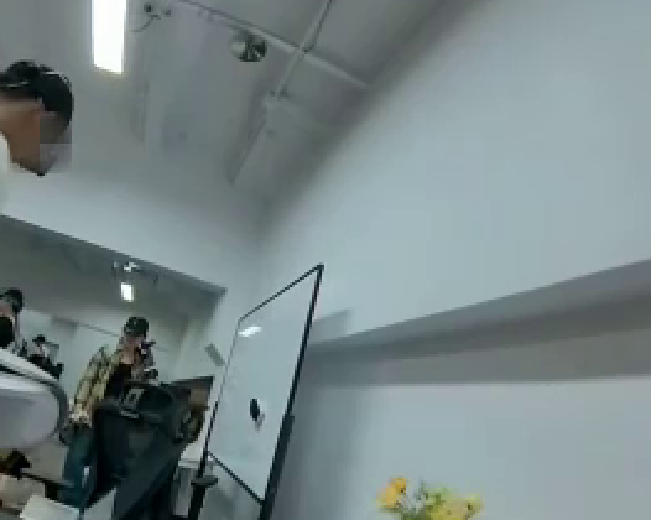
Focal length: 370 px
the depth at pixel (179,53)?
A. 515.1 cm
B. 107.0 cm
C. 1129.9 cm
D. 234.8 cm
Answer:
D.
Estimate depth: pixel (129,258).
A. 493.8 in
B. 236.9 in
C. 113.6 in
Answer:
C.
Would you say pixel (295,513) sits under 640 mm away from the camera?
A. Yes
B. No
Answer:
B.
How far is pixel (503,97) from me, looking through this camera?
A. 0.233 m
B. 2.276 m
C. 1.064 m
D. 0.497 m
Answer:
C.
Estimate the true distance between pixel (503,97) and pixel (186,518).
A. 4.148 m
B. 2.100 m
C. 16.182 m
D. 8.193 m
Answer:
B.
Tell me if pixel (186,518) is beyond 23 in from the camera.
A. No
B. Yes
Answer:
B.
